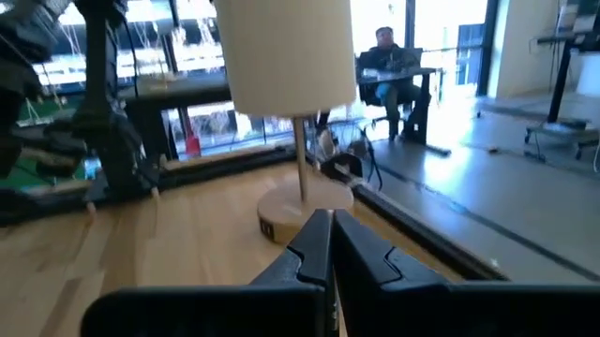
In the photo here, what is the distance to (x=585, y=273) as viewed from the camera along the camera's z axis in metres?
1.41

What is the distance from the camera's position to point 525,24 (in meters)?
4.02

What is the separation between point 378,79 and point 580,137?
70.89 inches

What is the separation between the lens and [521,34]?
405.8 centimetres

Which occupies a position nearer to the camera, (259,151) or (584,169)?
(259,151)

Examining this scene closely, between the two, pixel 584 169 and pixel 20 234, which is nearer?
pixel 20 234

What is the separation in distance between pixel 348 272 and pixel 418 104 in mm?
3492

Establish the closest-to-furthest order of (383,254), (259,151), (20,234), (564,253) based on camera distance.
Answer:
(383,254) → (20,234) → (259,151) → (564,253)

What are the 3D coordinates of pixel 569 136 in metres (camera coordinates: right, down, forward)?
(2.328, -0.288, 2.638)

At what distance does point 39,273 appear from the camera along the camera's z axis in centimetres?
38.4

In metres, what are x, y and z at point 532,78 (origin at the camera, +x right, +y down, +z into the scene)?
(3.262, -1.300, 4.290)

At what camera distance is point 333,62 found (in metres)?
0.33

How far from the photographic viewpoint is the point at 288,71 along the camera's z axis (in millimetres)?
312

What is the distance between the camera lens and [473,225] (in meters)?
1.85

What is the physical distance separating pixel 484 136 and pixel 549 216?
66.27 inches

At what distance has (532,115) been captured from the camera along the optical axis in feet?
12.39

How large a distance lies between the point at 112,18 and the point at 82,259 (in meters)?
0.43
